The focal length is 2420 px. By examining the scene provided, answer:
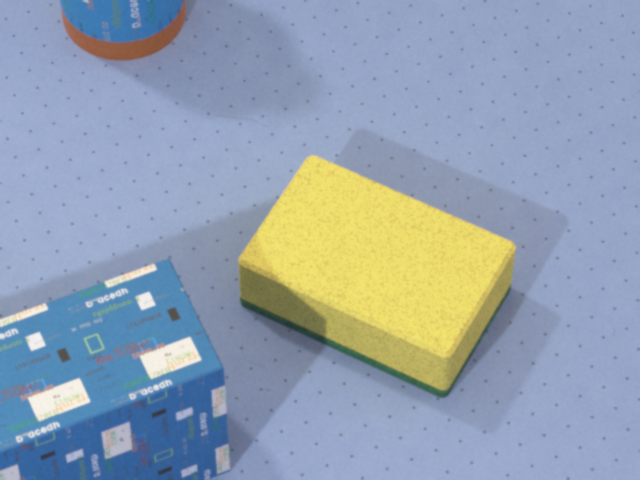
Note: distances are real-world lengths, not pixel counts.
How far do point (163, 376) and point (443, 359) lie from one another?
14.2 centimetres

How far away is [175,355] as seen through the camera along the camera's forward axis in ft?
3.40

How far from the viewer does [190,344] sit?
3.414ft

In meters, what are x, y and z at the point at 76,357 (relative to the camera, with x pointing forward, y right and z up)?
(1.037, -0.104, -0.050)

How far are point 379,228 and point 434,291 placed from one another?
4.3cm

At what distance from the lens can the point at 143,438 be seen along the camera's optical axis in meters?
1.05

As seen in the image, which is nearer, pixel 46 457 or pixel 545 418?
pixel 46 457

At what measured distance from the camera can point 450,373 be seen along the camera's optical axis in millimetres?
1116

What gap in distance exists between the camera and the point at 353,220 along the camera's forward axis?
114.2 cm

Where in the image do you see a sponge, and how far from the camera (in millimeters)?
(376, 275), 1125 millimeters

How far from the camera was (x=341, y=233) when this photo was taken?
44.81 inches

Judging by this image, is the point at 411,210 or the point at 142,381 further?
the point at 411,210

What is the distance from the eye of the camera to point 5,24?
4.131 ft

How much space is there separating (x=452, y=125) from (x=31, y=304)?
9.12 inches

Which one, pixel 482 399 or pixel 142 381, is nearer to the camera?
pixel 142 381

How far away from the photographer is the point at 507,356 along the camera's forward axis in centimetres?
114.5

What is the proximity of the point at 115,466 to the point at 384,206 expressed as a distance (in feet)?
0.61

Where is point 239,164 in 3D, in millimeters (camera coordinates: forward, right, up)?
(1209, -40, 38)
